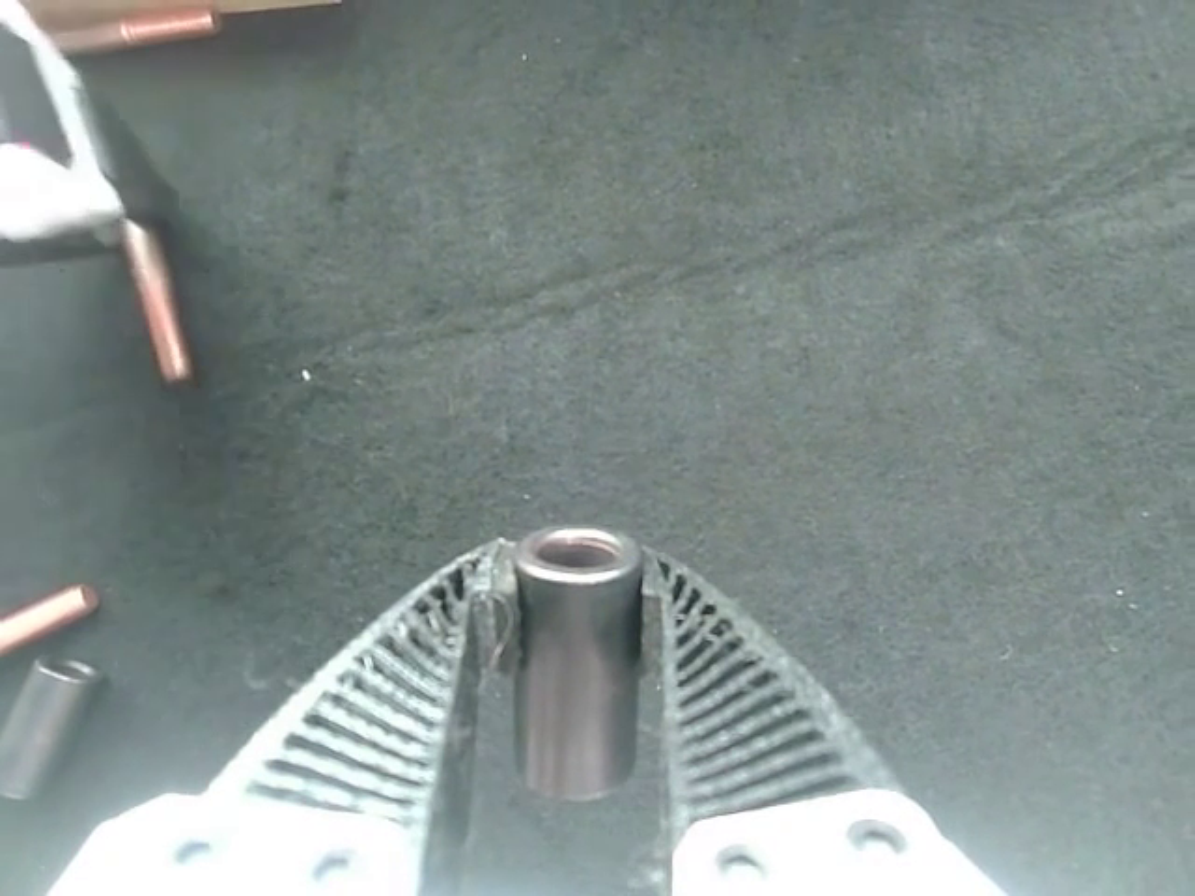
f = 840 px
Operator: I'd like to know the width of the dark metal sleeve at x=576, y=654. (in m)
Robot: I'd estimate 0.018 m.
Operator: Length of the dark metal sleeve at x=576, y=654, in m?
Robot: Approximately 0.041 m.
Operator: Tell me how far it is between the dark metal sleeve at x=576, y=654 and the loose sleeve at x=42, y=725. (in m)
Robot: About 0.179 m, straight-line.
